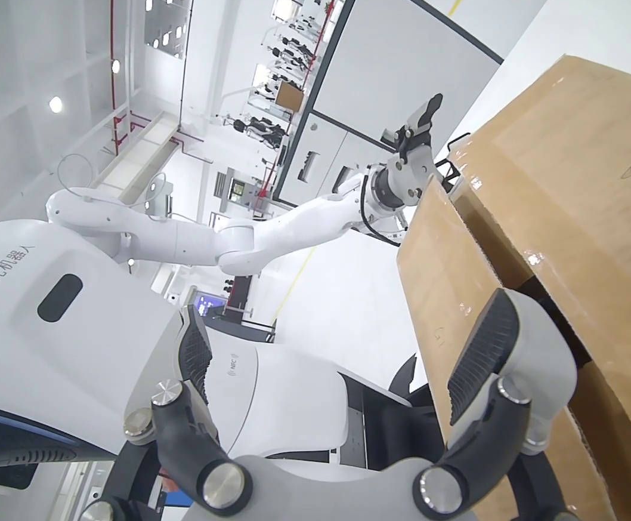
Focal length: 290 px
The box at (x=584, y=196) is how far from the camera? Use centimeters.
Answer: Looks like 16.7 cm.
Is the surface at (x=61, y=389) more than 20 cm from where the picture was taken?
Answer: yes
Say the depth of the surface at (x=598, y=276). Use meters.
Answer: Estimated at 0.147 m.
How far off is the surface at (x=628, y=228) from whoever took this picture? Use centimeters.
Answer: I'd estimate 13.9 cm.
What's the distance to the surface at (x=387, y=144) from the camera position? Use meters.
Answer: 0.916 m, roughly.
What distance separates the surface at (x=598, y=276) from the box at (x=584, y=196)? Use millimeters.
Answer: Around 55 mm, point to point.
